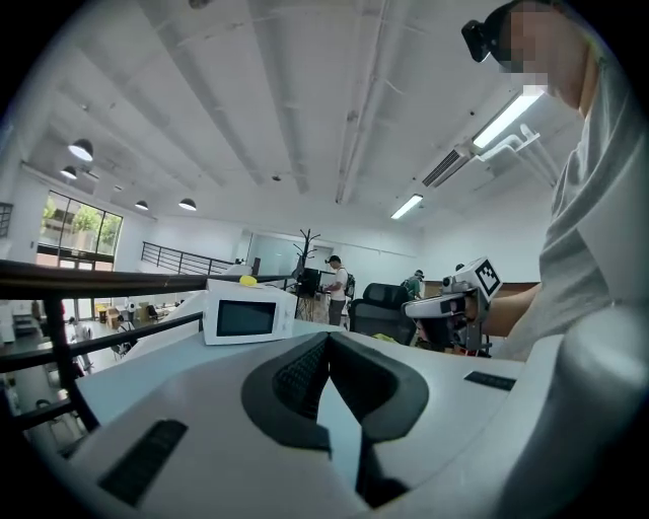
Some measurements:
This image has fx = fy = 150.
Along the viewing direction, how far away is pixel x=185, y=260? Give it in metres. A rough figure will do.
4.44 metres, roughly.

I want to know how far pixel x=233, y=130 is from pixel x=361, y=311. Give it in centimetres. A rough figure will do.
Estimated: 404 centimetres.

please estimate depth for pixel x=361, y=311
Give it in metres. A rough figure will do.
It's roughly 1.14 metres from the lens.

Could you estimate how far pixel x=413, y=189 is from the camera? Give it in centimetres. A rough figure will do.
Close to 302 centimetres.

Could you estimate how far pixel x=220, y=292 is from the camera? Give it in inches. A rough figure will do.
Approximately 22 inches.

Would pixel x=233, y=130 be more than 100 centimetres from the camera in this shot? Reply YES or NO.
YES

